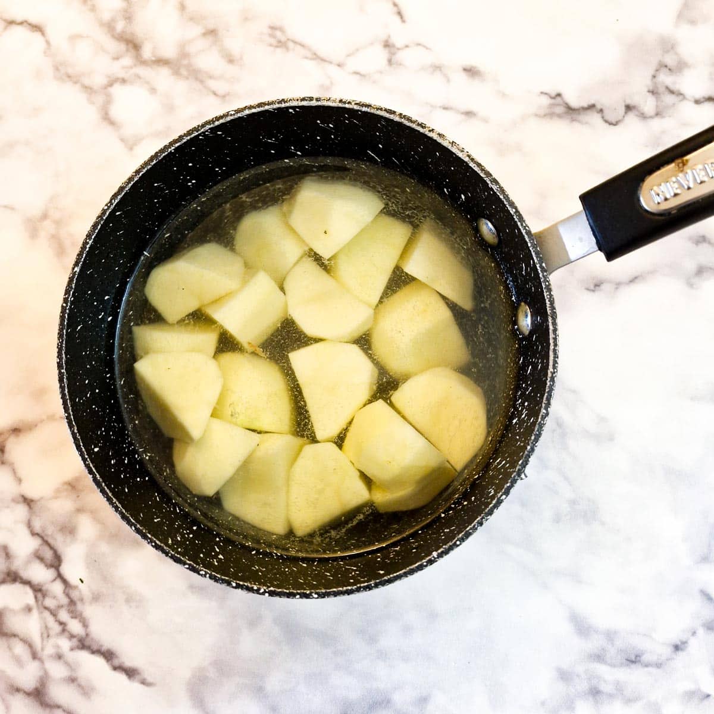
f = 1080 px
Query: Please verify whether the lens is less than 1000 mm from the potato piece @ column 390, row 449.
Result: yes
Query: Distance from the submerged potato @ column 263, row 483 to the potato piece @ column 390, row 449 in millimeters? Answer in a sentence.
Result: It comes to 54 mm.
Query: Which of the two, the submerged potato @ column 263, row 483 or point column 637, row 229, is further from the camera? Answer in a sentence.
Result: The submerged potato @ column 263, row 483 is the more distant one.
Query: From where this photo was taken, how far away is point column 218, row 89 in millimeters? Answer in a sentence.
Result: It's roughly 456 mm from the lens.
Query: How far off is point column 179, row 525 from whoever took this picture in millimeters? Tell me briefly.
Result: Close to 439 mm.
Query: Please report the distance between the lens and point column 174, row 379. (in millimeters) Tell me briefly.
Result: Depth: 441 mm.
